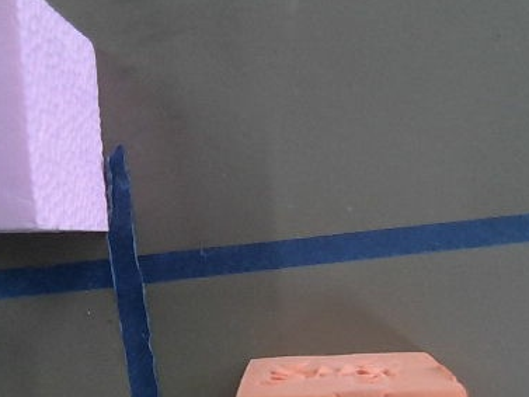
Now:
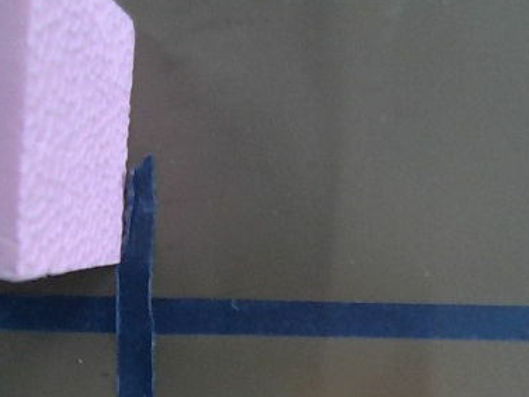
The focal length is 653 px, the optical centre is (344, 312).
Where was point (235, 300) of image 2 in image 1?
[202, 249]
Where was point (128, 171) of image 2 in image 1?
[105, 159]
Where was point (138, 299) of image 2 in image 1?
[127, 258]
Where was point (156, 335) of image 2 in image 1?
[145, 285]
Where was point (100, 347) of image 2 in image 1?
[102, 300]
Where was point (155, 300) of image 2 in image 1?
[140, 257]
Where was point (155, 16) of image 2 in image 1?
[109, 36]
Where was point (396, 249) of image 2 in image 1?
[323, 192]
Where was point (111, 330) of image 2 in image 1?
[109, 285]
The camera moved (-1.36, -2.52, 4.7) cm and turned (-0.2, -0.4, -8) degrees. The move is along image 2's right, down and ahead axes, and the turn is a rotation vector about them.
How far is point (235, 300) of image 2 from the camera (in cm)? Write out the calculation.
In image 1: (202, 249)
Lens distortion: small
Corrected for the turn = (202, 249) rotated by (0.2, 0.4, 8) degrees = (217, 228)
Disparity in y = 228 - 300 = -72 px
Pixels from centre = 228 - 312 = -84 px
Depth = (focal length * move down - pixels from centre * move ahead) / disparity = (653 * (-2.52) - (-84) * 4.7) / (-72) = (-1645.56 - (-394.8)) / (-72) = -1250.76 / (-72) = 17.4 cm
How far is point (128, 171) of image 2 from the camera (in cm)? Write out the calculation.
In image 1: (105, 159)
Lens distortion: small
Corrected for the turn = (105, 159) rotated by (0.2, 0.4, 8) degrees = (134, 126)
Disparity in y = 126 - 171 = -45 px
Pixels from centre = 126 - 312 = -186 px
Depth = (focal length * move down - pixels from centre * move ahead) / disparity = (653 * (-2.52) - (-186) * 4.7) / (-45) = (-1645.56 - (-874.2)) / (-45) = -771.36 / (-45) = 17.1 cm
